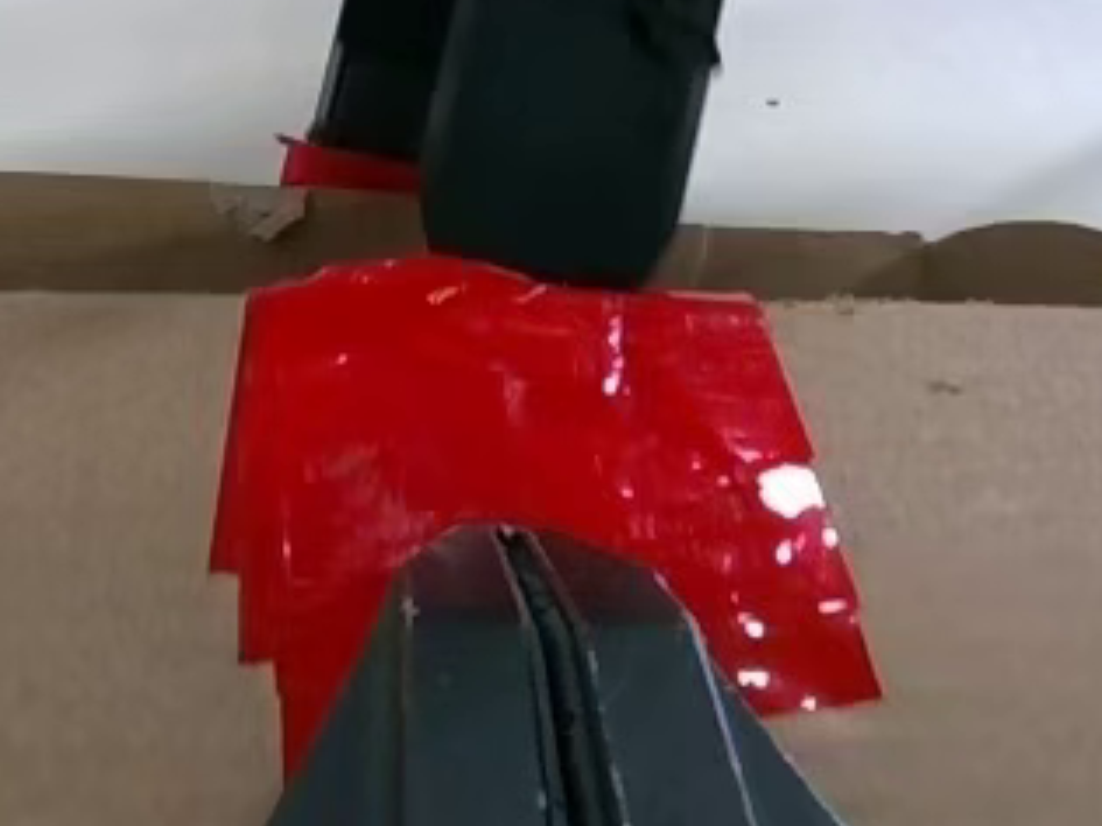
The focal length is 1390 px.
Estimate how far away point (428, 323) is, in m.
0.12
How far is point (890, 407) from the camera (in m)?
0.12
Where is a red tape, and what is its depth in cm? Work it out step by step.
Pixel: (418, 397)
Opposite edges: (215, 531), (808, 459)
Size in the image = sqrt((808 - 215)^2 + (531 - 459)^2) = 597 px
Actual size: about 5.1 cm
Depth = focal length * actual size / size in the image = 1390 * 5.1 / 597 = 11.9 cm
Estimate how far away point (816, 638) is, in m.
0.11
